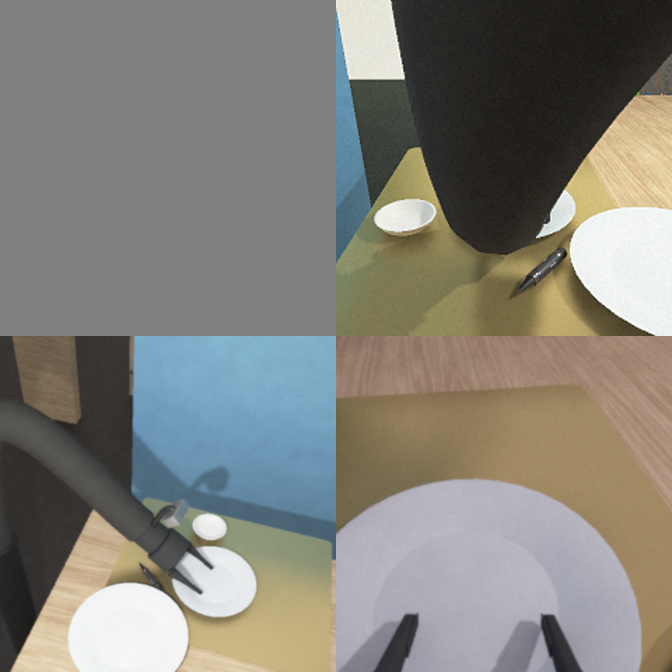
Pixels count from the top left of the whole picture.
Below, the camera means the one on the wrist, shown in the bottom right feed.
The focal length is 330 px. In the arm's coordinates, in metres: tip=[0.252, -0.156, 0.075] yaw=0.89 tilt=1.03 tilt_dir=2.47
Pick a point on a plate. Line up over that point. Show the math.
Plate: pixel (464, 600)
Where the gripper would land if it went straight down: (480, 625)
Gap right in the image ≈ -0.010 m
Gap up in the image ≈ 0.014 m
Image right, in the arm's axes = (cos(yaw), sin(yaw)) = (cos(0.89), sin(0.89)) = (0.629, 0.777)
Image up, in the arm's axes = (-sin(yaw), cos(yaw)) = (-0.777, 0.629)
Move = gap right * image right + gap up * image up = -0.010 * (0.629, 0.777) + 0.014 * (-0.777, 0.629) = (-0.017, 0.001) m
Goal = tip + move = (0.252, -0.156) + (-0.017, 0.001) = (0.235, -0.155) m
Distance to move = sqrt((-0.017)^2 + 0.001^2) = 0.017 m
Lined up to begin with (within 0.02 m)? 0.017 < 0.02, so yes
